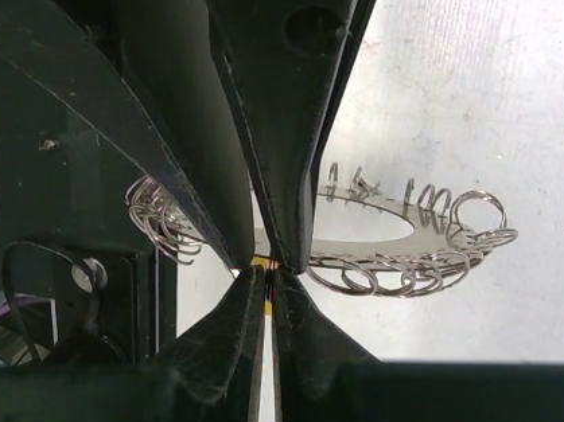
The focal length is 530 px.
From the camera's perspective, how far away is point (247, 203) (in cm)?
13.6

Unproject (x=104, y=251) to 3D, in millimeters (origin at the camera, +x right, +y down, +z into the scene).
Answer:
(-141, 33, 420)

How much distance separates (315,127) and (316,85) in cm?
1.0

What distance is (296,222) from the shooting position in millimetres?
114

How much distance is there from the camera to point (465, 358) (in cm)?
39.4

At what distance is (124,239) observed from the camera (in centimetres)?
41.5

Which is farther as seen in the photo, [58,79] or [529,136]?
[529,136]

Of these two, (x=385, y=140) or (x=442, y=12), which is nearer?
(x=442, y=12)

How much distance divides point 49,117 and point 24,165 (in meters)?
0.05

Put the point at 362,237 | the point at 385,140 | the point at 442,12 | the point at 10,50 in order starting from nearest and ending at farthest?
the point at 10,50 → the point at 442,12 → the point at 385,140 → the point at 362,237

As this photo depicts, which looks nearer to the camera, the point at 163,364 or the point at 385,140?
the point at 163,364

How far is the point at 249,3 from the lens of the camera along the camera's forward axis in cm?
6.3

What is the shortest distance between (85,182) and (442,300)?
11.05 inches

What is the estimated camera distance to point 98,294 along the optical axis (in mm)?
422

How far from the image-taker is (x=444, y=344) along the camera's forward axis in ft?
1.29

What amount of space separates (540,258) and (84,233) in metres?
0.34

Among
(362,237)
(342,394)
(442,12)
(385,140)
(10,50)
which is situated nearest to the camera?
(342,394)

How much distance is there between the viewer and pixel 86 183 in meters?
0.40

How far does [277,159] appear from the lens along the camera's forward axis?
3.75 inches

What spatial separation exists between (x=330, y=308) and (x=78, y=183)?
8.44 inches

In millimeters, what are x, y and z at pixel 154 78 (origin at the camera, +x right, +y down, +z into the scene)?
(-21, -21, 85)

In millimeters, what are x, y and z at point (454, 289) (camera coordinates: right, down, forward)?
(123, 56, 378)

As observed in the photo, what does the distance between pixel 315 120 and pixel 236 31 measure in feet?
0.07
